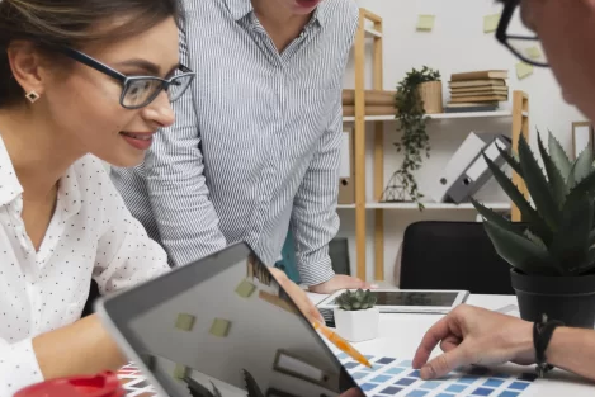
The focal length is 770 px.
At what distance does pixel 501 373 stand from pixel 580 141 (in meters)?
2.52

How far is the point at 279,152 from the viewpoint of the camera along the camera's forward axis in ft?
5.95

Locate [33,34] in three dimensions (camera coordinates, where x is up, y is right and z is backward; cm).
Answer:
(25, -39, -122)

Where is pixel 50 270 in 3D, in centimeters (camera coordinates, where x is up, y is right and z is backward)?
(-12, -39, -131)

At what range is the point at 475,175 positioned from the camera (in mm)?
3163

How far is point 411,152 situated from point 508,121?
0.46 m

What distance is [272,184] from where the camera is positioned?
1.82m

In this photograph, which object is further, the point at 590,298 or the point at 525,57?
the point at 590,298

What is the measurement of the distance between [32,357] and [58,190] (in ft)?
1.64

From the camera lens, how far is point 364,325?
3.95 ft

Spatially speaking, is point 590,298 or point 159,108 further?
point 159,108

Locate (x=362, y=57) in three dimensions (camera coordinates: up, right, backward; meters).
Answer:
(0.64, 0.30, -3.46)

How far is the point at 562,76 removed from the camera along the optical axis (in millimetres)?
653

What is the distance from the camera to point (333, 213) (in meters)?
2.02

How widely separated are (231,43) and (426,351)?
3.20ft

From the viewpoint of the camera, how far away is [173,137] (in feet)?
5.52

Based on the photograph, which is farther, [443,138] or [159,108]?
[443,138]

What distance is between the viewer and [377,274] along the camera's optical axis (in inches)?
144

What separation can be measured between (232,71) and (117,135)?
53cm

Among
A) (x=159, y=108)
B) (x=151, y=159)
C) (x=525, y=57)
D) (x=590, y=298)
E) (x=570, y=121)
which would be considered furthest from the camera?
(x=570, y=121)

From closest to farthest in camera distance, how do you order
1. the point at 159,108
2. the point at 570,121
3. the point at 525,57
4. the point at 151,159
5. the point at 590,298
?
the point at 525,57 → the point at 590,298 → the point at 159,108 → the point at 151,159 → the point at 570,121

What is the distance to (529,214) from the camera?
110 cm

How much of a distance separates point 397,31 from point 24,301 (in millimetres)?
2698
